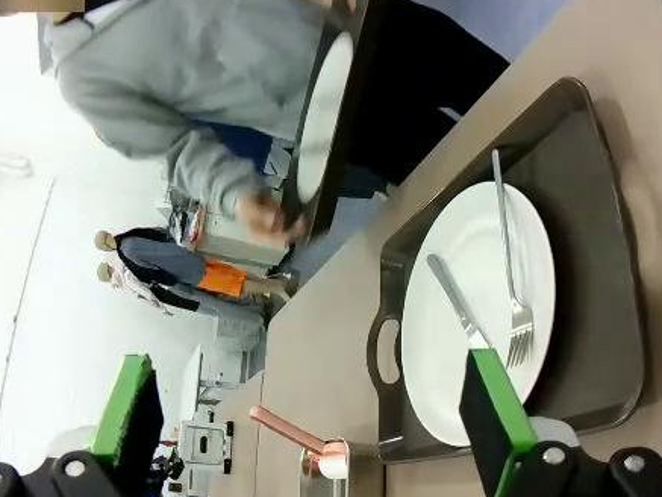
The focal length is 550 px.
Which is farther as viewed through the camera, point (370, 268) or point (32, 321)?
point (32, 321)

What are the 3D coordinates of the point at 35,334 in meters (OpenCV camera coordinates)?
(-2.883, 0.869, 4.818)

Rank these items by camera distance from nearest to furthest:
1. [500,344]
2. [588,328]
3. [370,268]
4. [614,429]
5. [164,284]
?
[614,429] < [588,328] < [500,344] < [370,268] < [164,284]

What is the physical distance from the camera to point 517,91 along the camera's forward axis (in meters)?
0.546

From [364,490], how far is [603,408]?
362 millimetres

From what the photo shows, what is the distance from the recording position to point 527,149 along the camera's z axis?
49.9 centimetres

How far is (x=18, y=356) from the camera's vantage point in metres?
4.656

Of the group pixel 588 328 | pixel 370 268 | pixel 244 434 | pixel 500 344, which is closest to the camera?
pixel 588 328

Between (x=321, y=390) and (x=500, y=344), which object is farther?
(x=321, y=390)

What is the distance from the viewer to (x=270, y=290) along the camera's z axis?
4662 mm

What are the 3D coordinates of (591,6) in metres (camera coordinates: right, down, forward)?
(0.245, -0.222, 0.438)

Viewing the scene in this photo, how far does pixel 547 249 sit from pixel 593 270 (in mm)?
44

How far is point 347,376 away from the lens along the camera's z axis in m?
0.839

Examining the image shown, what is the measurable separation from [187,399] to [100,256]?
206.2cm

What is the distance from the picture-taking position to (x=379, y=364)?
74.3cm

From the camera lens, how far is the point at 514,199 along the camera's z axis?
19.15 inches

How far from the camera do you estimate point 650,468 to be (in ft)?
0.289

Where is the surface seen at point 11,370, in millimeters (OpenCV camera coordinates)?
(-3042, 1203, 4564)

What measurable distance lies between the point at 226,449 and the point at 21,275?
365.0cm

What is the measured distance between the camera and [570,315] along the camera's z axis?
0.413 metres

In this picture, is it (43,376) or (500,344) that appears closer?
(500,344)

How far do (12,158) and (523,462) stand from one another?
6169 mm

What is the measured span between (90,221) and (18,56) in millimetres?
1931
